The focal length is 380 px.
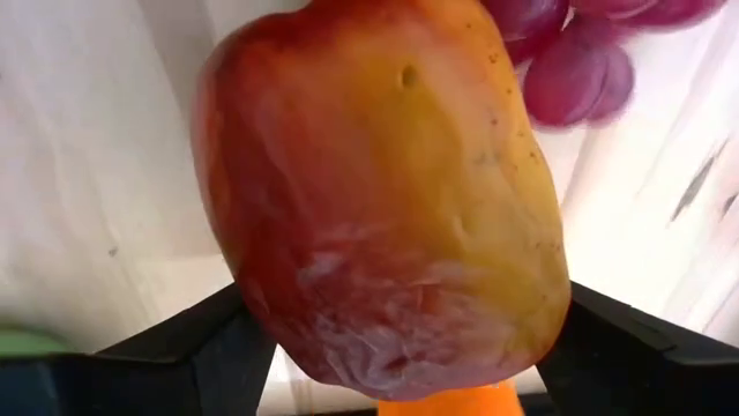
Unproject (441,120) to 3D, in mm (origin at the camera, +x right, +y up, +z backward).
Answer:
(12, 14, -59)

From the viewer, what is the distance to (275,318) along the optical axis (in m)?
0.072

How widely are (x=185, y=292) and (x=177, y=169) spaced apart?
5.6 cm

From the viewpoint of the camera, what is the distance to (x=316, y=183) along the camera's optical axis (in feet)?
0.197

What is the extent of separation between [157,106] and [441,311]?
9.8cm

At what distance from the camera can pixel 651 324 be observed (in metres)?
0.067

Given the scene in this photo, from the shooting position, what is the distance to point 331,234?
6.2cm

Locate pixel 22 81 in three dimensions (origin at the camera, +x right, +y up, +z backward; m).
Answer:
(-0.094, 0.035, -0.101)

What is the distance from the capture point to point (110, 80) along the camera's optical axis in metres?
0.103

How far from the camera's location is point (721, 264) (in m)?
0.172

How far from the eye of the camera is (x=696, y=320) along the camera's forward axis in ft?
0.638

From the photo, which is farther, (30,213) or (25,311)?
(25,311)

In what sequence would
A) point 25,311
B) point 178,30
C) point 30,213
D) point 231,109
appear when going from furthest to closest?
point 25,311
point 30,213
point 178,30
point 231,109

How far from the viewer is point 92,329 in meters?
0.156

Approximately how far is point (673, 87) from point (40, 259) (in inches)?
8.92

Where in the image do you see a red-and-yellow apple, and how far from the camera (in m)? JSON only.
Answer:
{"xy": [381, 197], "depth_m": 0.060}

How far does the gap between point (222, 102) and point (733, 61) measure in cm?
15.5

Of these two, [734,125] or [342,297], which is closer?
[342,297]
